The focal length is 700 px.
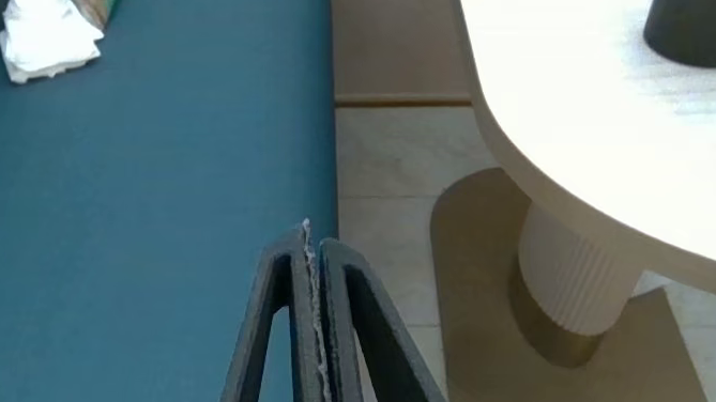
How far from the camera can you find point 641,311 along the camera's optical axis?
126.1 centimetres

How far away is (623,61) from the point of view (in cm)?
46.4

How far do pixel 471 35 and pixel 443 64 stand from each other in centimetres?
124.0

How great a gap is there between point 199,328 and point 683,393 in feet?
2.730

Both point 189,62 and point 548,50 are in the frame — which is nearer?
point 548,50

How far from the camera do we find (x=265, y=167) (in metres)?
0.847

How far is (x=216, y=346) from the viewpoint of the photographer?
0.653 metres

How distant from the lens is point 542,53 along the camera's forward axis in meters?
0.468

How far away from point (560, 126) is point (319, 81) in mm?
633

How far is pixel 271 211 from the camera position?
2.603 feet

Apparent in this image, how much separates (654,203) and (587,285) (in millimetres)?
691

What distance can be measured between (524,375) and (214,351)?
0.659 meters

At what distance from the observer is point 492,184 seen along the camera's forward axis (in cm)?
147.7

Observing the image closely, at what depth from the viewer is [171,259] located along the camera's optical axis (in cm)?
73.3

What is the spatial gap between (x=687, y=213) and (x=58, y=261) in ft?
1.990

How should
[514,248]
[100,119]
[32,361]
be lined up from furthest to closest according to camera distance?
[514,248] > [100,119] > [32,361]

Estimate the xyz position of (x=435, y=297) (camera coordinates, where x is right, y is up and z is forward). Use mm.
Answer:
(136, -177, 1291)

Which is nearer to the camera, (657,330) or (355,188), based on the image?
(657,330)

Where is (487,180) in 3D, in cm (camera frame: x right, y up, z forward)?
(25.4, 3.8, 148.2)

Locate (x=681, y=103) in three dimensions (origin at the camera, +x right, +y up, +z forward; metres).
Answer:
(0.179, 0.053, 0.434)

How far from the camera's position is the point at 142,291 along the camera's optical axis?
0.699 meters

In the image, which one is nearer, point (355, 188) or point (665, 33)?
point (665, 33)

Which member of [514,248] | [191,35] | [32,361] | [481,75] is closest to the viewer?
[481,75]
